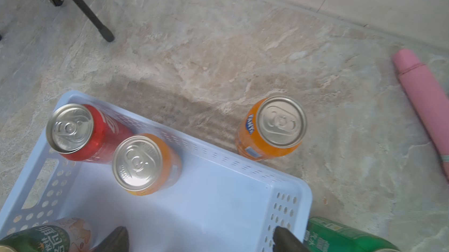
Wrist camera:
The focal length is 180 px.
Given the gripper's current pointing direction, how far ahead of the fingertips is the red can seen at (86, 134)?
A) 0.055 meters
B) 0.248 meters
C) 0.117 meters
C) 0.117 meters

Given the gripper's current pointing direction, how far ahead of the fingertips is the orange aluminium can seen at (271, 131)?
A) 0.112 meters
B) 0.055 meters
A) 0.112 meters

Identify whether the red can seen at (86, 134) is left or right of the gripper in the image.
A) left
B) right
A) left

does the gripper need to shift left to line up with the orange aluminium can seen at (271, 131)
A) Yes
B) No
B) No

